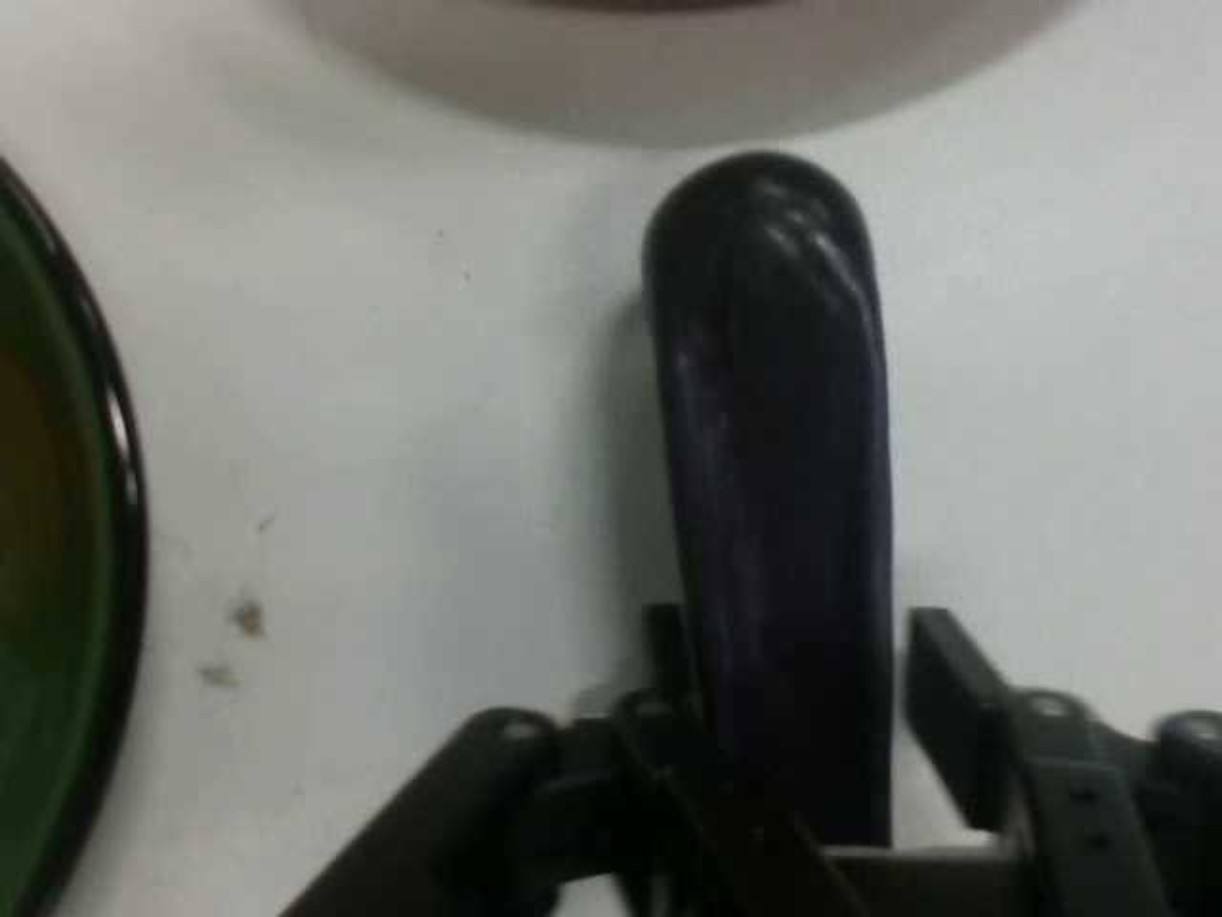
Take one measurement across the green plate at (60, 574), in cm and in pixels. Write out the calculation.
Actual span ≈ 11.1 cm
Edge pixels: (73, 258), (73, 864)
Apparent span = 864 − 258 = 606 px
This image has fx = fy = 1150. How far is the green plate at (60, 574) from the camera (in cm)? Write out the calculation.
Depth = focal length × actual span / apparent span = 1150 × 11.1 / 606 = 21.1 cm
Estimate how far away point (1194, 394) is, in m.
0.229
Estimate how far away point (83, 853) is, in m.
0.212
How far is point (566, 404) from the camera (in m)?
0.229
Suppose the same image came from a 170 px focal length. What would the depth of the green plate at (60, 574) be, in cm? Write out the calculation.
Depth = focal length × actual span / apparent span = 170 × 11.1 / 606 = 3.1 cm
